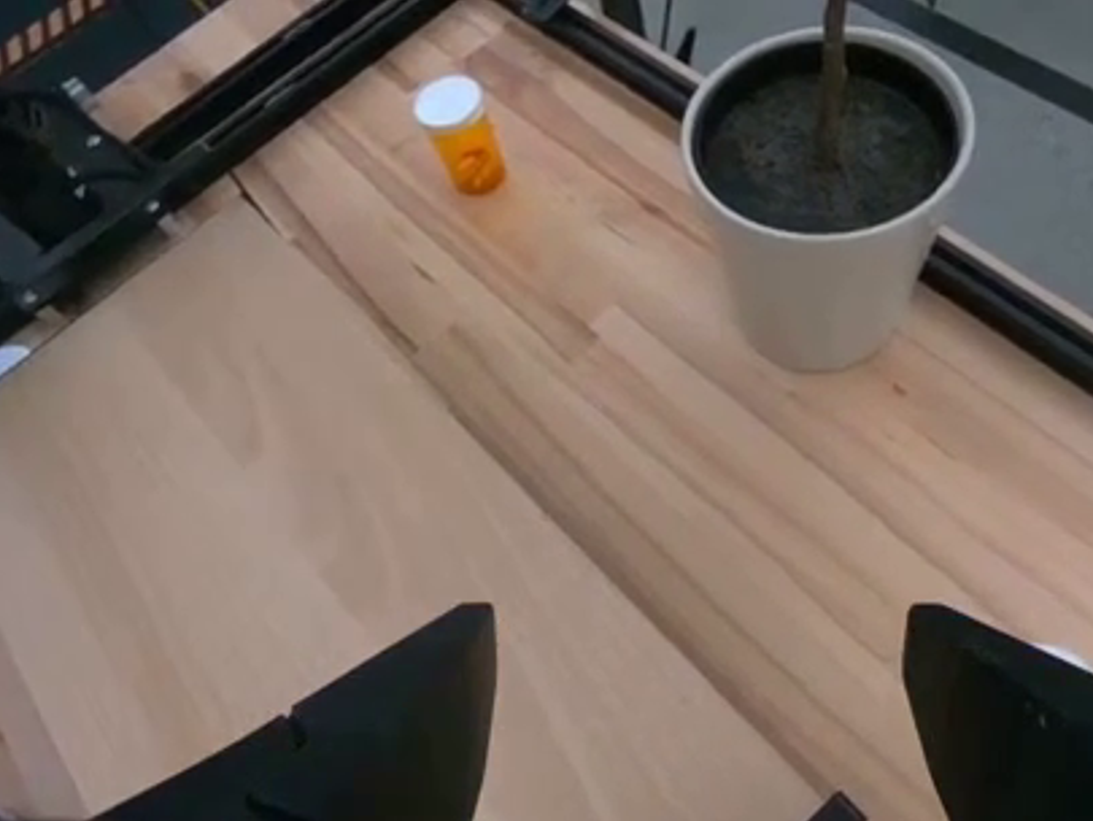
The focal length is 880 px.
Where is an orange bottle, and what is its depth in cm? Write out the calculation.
Position in the image: (452, 98)
Edge pixels: (440, 79), (478, 194)
Size in pixels = √((478 − 440)² + (194 − 79)²) = 121 px
True size ≈ 7.6 cm
Depth = focal length × true size ÷ size in pixels = 880 × 7.6 ÷ 121 = 55.3 cm
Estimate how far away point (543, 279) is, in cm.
57.3
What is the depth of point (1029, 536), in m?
0.45
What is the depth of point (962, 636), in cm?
9.4
